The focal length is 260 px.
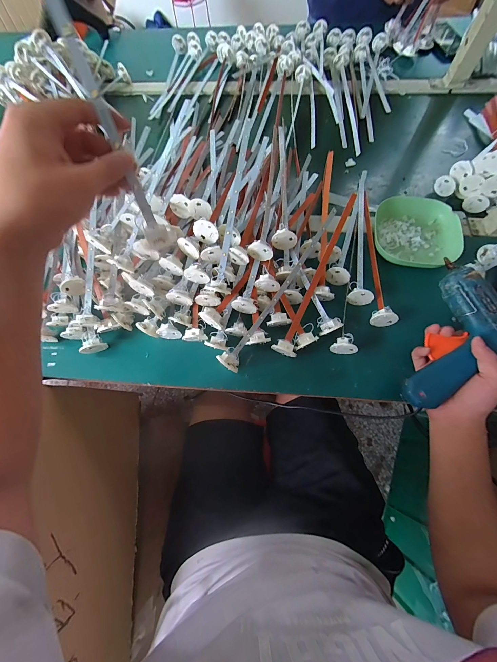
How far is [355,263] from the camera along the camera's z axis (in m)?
0.45

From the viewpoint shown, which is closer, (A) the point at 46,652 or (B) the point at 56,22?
(A) the point at 46,652

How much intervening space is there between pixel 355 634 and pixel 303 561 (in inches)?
5.11

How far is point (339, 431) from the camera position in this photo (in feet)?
1.66

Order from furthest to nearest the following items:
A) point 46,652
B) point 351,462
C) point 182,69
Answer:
point 182,69 → point 351,462 → point 46,652

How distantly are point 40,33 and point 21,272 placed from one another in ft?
2.72

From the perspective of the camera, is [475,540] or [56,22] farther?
[56,22]

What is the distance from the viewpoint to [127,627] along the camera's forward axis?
436 mm

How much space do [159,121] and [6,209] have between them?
652 millimetres

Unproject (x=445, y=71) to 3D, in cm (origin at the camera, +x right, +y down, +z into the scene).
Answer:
(51.7, -68.1, 67.6)

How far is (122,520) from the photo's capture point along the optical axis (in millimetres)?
477

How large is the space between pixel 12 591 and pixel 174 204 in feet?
1.47

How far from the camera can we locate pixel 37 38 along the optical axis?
609 millimetres

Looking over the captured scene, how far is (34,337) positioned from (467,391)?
481mm

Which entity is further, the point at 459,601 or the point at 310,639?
the point at 459,601

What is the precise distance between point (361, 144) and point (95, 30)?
0.92 meters

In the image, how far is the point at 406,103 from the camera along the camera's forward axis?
64.4cm

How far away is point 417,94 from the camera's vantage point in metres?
0.67

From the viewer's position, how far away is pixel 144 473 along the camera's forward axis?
0.68 m

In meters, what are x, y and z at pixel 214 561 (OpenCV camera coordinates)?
(-0.052, 0.350, 0.392)

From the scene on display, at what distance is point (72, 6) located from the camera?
0.76 meters

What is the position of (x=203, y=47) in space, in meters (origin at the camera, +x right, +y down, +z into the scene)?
(-0.130, -0.813, 0.740)

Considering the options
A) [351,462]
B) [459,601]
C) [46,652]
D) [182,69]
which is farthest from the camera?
[182,69]
